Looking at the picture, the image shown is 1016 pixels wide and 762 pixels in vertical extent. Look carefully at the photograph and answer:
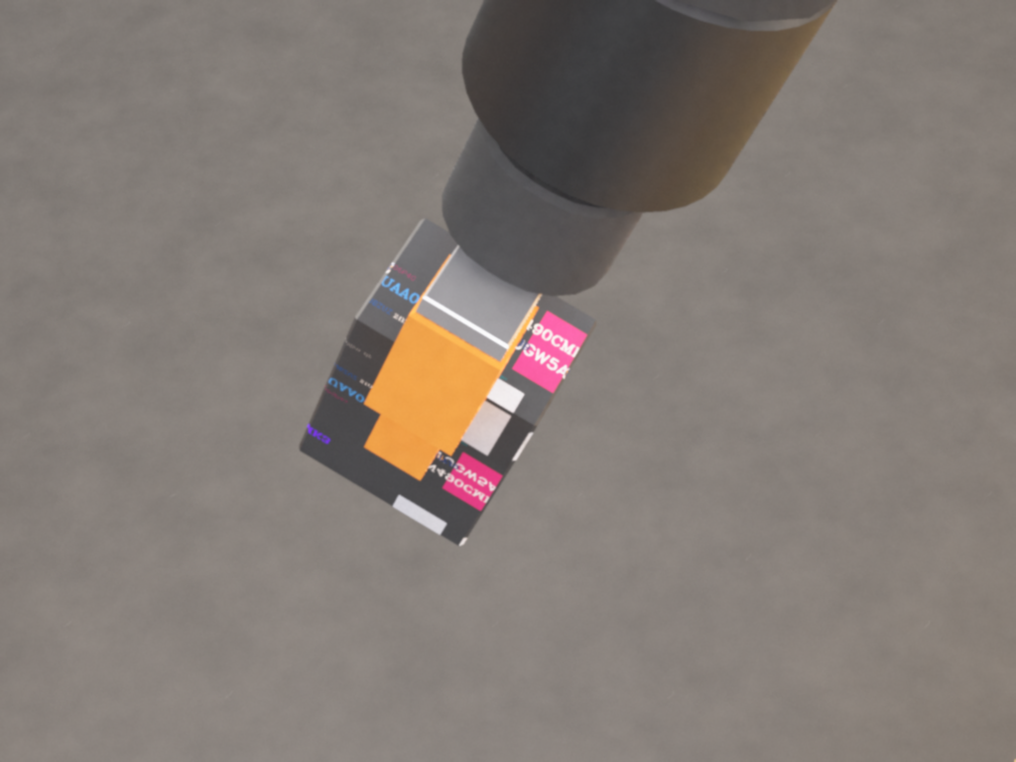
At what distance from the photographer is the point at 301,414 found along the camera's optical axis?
6.339 ft

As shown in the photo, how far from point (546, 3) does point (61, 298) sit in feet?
5.484

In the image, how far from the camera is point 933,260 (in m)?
2.058

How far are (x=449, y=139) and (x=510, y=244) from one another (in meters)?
1.742

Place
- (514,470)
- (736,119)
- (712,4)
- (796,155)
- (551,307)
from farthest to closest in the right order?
(796,155)
(514,470)
(551,307)
(736,119)
(712,4)

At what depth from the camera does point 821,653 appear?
1.735 metres

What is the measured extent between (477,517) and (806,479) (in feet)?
4.358

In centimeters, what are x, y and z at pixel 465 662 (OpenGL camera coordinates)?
(-3.4, -22.9, -173.6)

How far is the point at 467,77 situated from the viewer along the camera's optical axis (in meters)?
0.464

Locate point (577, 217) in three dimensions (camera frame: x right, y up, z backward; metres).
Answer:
(0.015, 0.035, -0.461)

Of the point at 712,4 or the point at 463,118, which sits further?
the point at 463,118

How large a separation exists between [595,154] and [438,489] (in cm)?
14.6

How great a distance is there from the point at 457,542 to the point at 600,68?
0.613ft

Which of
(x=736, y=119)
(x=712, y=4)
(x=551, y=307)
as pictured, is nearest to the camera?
(x=712, y=4)

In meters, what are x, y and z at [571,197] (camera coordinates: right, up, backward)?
(0.014, 0.040, -0.460)

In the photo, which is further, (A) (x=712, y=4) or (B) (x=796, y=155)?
(B) (x=796, y=155)

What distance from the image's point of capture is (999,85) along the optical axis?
2244 millimetres

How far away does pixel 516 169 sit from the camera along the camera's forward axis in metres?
0.460

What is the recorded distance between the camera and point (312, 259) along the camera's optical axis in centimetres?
207.6

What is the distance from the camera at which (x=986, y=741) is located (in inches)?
65.86

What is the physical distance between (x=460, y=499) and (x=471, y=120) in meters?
1.685

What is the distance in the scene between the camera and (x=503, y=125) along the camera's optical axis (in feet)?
1.490

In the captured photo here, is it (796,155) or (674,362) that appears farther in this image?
(796,155)
